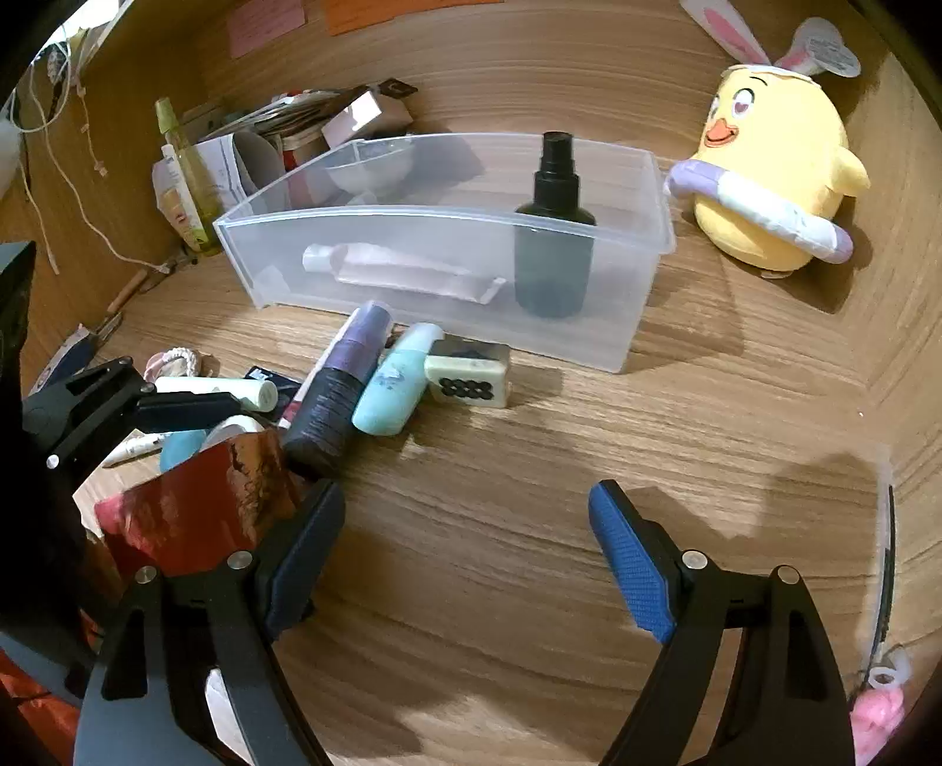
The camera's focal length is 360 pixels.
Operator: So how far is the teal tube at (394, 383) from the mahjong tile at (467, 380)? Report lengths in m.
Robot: 0.03 m
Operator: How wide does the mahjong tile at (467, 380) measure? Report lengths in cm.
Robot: 3 cm
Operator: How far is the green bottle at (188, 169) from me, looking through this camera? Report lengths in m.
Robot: 0.26 m
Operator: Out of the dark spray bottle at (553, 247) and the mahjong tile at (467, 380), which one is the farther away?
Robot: The mahjong tile
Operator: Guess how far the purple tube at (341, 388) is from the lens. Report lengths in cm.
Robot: 14 cm
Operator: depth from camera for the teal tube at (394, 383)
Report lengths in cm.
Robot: 15 cm
